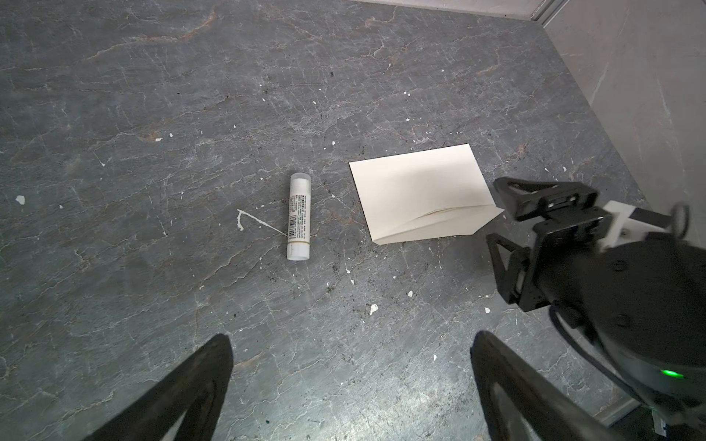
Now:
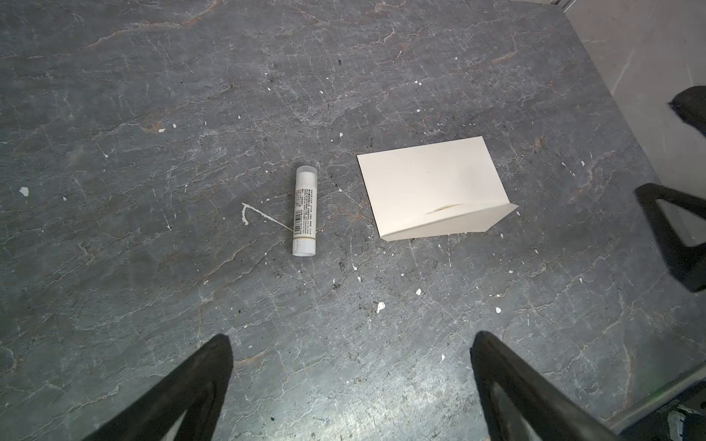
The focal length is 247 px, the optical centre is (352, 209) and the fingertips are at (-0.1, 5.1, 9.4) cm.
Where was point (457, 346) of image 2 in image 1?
[448, 346]
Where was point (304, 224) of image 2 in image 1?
[298, 229]
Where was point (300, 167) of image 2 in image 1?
[294, 174]
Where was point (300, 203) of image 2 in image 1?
[295, 208]
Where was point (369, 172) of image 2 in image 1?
[360, 179]
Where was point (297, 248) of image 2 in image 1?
[291, 253]
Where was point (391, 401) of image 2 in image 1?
[385, 401]
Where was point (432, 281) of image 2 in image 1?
[424, 283]
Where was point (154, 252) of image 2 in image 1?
[150, 258]
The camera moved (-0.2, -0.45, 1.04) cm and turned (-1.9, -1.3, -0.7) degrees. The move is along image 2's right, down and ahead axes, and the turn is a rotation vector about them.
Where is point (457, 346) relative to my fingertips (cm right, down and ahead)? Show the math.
Same point in image 1: (448, 346)
Lens distortion: small
With the camera's turn undone = (448, 346) rotated by (1.9, 1.3, 0.7) degrees = (451, 338)
Shift in y = 338 - 346 = -8 px, too small to triangulate
Depth by eye: about 29.3 cm
Right of the camera: about 12.5 cm
Down from the camera: about 15.3 cm
From the fingertips = (right, down, depth) - fingertips = (12.5, 15.3, 29.3) - (-0.1, 5.1, 9.4) = (12.6, 10.2, 19.9) cm
Is that point where the fingertips would close? no
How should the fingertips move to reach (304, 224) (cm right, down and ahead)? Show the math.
Same point in image 1: (298, 229)
Lens distortion: small
With the camera's turn undone = (298, 229) rotated by (1.9, 1.3, 0.7) degrees = (304, 220)
Shift in y = 220 - 224 = -4 px, too small to triangulate
Depth by eye: about 27.0 cm
Right of the camera = (x - centre x) * depth / focal length = (304 - 352) * 27.0 / 247 = -5.2 cm
Down from the camera = (y - centre y) * depth / focal length = (224 - 209) * 27.0 / 247 = 1.6 cm
From the fingertips = (right, down, depth) - fingertips = (-5.2, 1.6, 27.0) - (-0.1, 5.1, 9.4) = (-5.1, -3.5, 17.6) cm
Is that point where the fingertips would close? no
